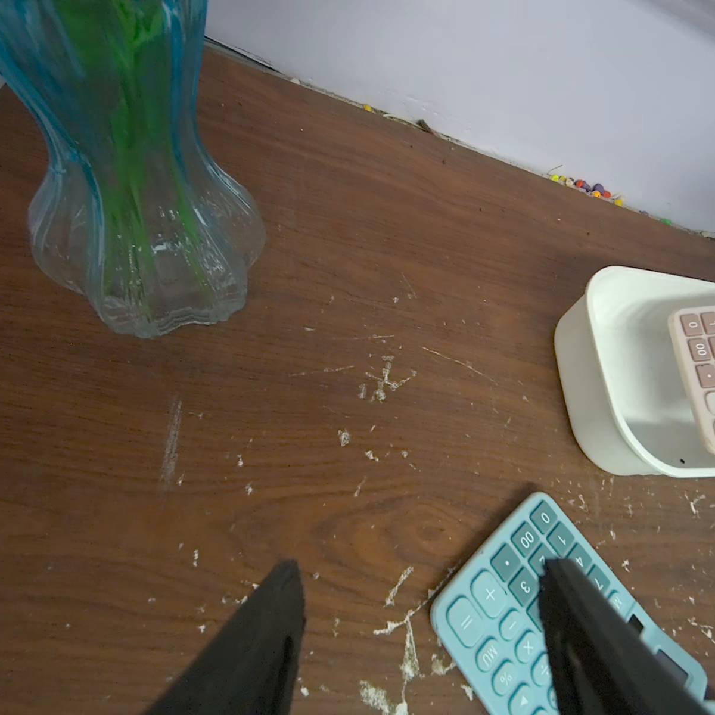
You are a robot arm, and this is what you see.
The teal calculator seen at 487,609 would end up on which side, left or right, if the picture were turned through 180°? left
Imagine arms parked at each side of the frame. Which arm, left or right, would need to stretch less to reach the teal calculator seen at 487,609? right
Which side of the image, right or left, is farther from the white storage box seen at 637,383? left
